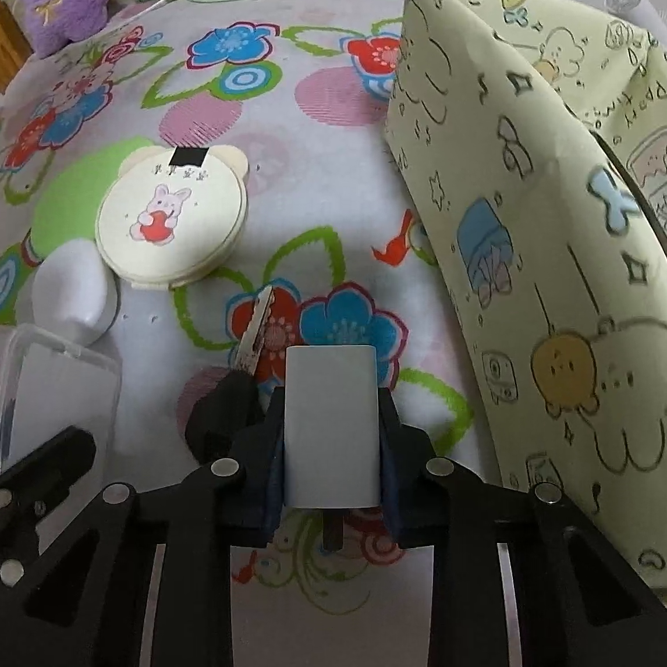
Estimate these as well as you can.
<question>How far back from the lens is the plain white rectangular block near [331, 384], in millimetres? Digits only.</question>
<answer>96</answer>
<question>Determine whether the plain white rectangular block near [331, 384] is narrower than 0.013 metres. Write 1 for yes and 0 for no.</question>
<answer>0</answer>
